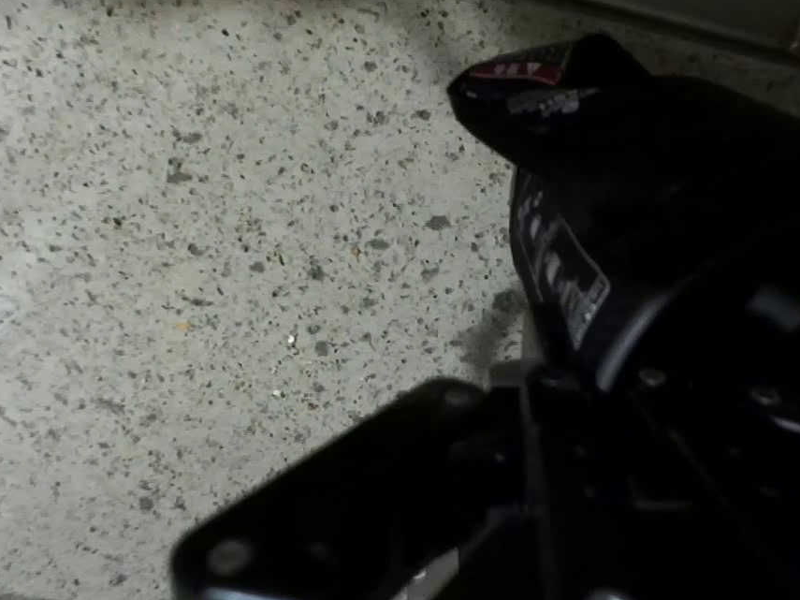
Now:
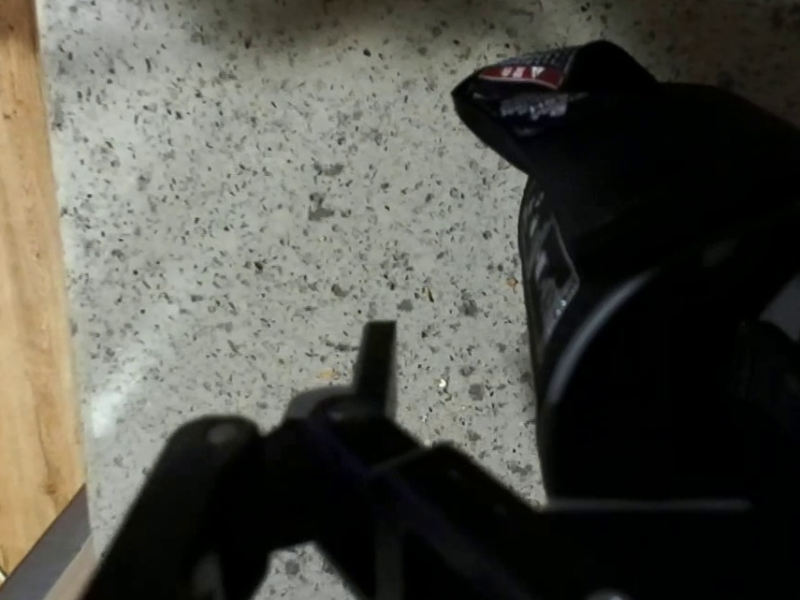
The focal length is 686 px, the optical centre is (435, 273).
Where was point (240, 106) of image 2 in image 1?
[102, 70]
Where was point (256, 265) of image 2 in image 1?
[115, 221]
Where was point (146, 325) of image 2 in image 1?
[3, 271]
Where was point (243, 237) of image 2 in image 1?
[103, 193]
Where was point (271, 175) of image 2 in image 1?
[131, 138]
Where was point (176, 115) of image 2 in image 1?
[36, 72]
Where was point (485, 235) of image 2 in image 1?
[332, 208]
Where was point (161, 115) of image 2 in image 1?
[21, 71]
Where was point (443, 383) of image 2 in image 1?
[292, 339]
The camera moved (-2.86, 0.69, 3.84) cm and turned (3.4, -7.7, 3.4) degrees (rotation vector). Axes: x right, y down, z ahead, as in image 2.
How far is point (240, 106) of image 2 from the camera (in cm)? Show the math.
Match in image 1: (102, 70)
Lens distortion: small
Without the rotation = (102, 70) rotated by (-3.4, 7.7, -3.4) degrees = (204, 139)
Shift in x = 204 − 240 = -36 px
Pixels from centre = 204 − 435 = -231 px
Depth = (focal length × move right − pixels from centre × move ahead) / shift = (686 × (-2.86) − (-231) × 3.84) / (-36) = (-1961.96 − (-887.04)) / (-36) = -1074.92 / (-36) = 29.9 cm
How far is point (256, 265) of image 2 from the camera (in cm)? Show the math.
Match in image 1: (115, 221)
Lens distortion: small
Without the rotation = (115, 221) rotated by (-3.4, 7.7, -3.4) degrees = (221, 279)
Shift in x = 221 − 256 = -35 px
Pixels from centre = 221 − 435 = -214 px
Depth = (focal length × move right − pixels from centre × move ahead) / shift = (686 × (-2.86) − (-214) × 3.84) / (-35) = (-1961.96 − (-821.76)) / (-35) = -1140.2 / (-35) = 32.6 cm
